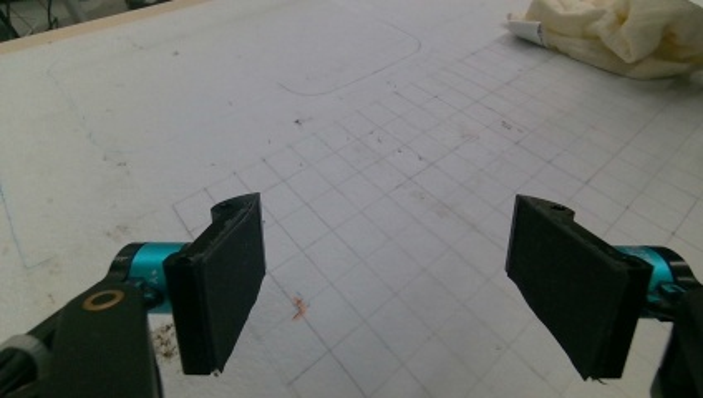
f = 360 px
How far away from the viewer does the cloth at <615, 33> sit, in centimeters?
About 28.3 cm.

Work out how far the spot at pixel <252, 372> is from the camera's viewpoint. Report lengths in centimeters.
Close to 14.6 cm.

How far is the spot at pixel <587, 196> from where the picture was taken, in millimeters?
212 mm.

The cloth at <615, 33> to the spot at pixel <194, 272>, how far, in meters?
Estimated: 0.353 m.

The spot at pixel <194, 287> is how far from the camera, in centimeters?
6.8 cm from the camera.

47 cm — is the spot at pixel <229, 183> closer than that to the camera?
yes

